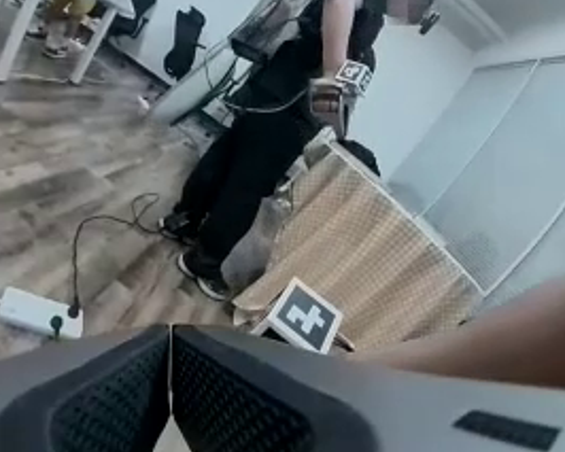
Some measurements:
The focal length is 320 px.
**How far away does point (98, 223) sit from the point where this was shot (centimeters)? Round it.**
It's 110 cm away.

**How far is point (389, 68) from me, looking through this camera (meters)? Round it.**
I'd estimate 3.54 m.

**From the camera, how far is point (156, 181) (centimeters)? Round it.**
170 cm or so.

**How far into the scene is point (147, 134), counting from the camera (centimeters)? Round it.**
211 cm or so.

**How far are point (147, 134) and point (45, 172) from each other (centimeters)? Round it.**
Best guess: 117 cm.

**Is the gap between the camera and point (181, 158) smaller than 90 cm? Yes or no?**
no

